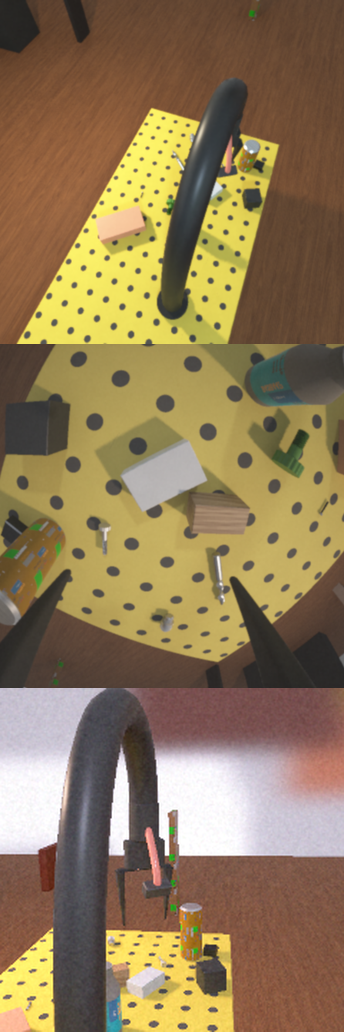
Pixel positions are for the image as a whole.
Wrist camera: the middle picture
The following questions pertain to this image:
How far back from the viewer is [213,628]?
1.137 feet

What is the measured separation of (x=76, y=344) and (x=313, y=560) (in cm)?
44.8

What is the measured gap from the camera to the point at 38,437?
0.150m

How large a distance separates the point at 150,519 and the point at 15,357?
1089mm

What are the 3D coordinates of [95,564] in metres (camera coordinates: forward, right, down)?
(0.268, -0.103, 0.065)

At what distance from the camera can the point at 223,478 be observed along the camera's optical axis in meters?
0.232

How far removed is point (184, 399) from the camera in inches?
7.62

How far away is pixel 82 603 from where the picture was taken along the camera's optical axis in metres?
0.300

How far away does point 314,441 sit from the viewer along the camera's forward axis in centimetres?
21.9

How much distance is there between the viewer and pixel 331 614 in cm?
160.8

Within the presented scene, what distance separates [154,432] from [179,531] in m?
0.120

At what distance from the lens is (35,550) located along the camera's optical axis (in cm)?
17.8

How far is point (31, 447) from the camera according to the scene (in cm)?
15.3

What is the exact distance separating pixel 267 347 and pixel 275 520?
21.6cm

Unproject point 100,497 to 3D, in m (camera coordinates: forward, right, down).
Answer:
(0.230, -0.081, -0.022)

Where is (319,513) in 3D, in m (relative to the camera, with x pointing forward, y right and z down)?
(0.259, 0.217, -0.005)

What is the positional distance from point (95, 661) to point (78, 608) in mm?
1860

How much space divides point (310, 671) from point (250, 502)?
2.513 meters
